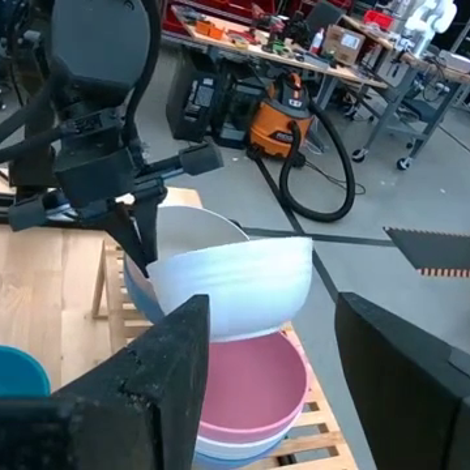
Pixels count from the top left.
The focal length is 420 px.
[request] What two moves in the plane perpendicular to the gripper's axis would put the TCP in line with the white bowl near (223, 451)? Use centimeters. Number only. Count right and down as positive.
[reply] -1.6, 23.0
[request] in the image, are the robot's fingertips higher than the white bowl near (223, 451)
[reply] yes
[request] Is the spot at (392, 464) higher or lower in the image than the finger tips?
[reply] lower
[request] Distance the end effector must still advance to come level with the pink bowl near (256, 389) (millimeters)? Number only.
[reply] 234
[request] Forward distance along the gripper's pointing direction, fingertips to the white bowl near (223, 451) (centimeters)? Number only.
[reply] 16.6
